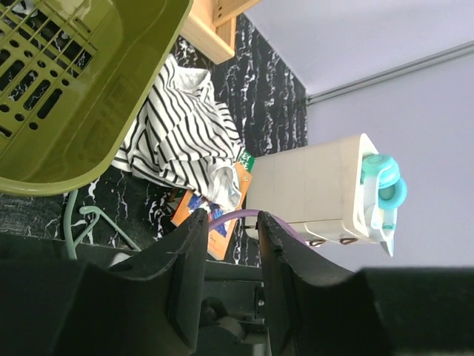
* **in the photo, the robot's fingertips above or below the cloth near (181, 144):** below
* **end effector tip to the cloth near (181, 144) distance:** 33.7 centimetres
